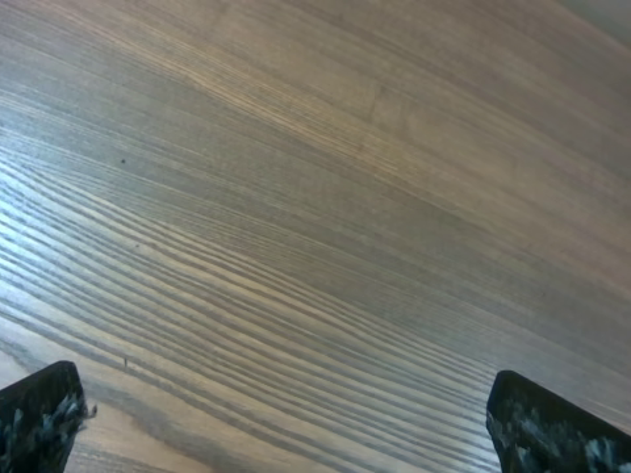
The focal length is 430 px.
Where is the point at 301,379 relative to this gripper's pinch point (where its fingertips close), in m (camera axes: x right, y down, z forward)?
(-0.004, 0.071, 0.218)

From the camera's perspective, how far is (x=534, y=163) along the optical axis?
1.557ft

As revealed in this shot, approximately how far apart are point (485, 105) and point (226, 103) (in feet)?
0.942

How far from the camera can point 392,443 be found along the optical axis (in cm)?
32.4

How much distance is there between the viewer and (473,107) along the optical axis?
46.7cm

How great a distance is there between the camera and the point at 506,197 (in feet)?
1.453

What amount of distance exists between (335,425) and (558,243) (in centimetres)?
30.2

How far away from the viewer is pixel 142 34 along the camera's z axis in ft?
1.137

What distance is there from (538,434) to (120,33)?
38.6 cm

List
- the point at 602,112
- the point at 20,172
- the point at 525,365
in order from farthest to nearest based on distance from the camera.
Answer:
the point at 602,112, the point at 525,365, the point at 20,172

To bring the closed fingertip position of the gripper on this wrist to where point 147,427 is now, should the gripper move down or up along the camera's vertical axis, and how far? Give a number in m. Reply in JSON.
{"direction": "down", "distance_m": 0.089}

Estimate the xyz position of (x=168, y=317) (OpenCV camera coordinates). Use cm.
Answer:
(-10.2, 5.6, 29.1)

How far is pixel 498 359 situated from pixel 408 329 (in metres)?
0.093

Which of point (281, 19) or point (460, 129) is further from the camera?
point (460, 129)

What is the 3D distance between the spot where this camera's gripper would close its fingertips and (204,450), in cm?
22.0

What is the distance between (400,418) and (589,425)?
0.284 metres

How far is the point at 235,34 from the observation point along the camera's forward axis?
15.02 inches

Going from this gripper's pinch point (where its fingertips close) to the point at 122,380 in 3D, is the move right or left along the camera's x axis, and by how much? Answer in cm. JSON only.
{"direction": "left", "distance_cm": 11.9}

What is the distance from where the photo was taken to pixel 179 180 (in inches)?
12.67

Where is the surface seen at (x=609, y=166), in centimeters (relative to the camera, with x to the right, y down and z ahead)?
(34.7, -8.3, 52.1)

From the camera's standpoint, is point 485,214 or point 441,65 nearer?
point 485,214

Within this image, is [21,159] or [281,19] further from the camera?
[281,19]

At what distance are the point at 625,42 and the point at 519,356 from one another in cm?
50.9

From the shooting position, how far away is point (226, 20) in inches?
15.06

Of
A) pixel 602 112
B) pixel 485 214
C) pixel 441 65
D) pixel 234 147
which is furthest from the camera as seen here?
pixel 602 112

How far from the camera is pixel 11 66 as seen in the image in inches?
11.79

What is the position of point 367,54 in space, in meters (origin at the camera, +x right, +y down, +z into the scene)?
(0.052, -0.184, 0.433)
